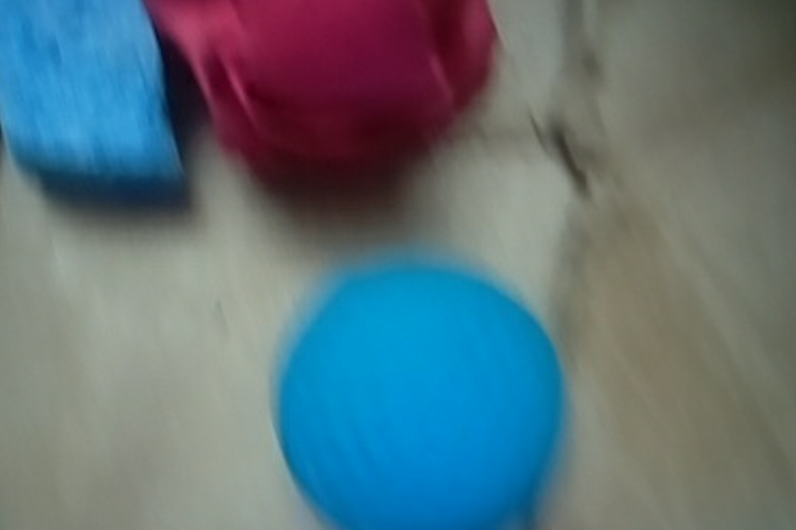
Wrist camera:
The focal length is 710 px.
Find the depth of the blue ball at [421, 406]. I'd say 8.4 cm.
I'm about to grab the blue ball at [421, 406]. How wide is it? Just about 3.7 cm.
